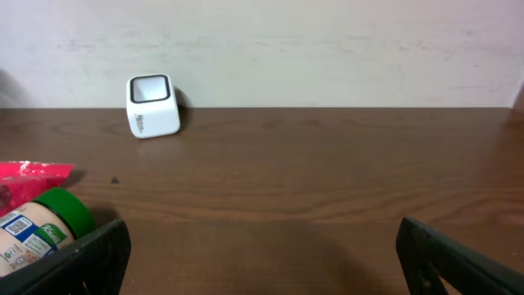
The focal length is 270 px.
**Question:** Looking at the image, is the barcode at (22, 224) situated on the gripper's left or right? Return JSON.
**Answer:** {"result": "left"}

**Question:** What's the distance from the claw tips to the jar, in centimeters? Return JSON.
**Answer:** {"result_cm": 24.4}

